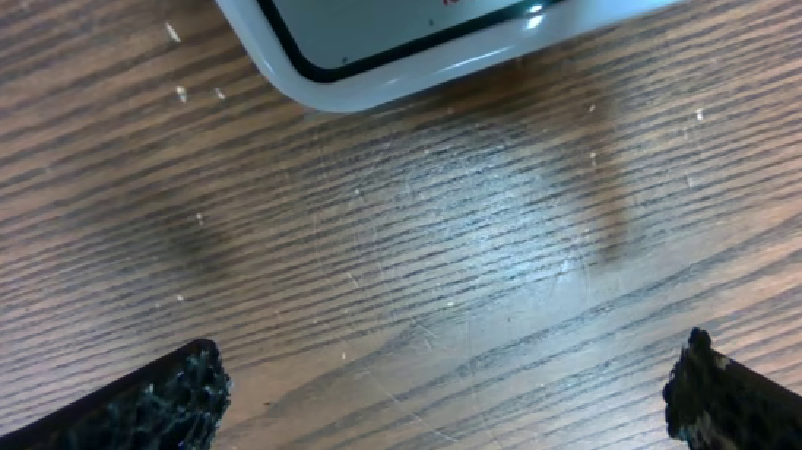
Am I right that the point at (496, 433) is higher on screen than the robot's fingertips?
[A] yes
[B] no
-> B
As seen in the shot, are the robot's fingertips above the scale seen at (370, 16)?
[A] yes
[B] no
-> B
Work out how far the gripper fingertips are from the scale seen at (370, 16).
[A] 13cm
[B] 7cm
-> B
